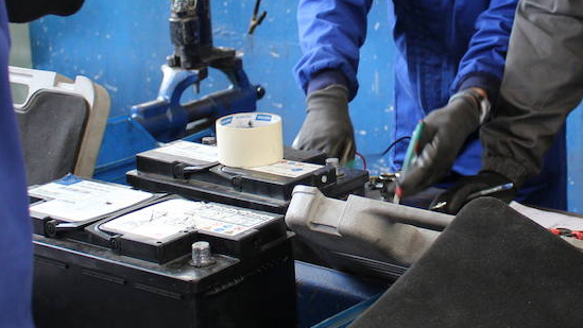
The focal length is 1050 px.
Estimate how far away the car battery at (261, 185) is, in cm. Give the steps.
Edges: (135, 159), (361, 193)
Physical span: about 31.5 cm
Span in the image = sqrt((361 - 135)^2 + (193 - 159)^2) = 229 px
Distance from the camera = focal length * physical span / span in the image = 1050 * 31.5 / 229 = 144.4 cm
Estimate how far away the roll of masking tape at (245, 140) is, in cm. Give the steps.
Edges: (216, 140), (283, 140)
Physical span: about 9.4 cm
Span in the image = 283 - 216 = 67 px
Distance from the camera = focal length * physical span / span in the image = 1050 * 9.4 / 67 = 147.3 cm
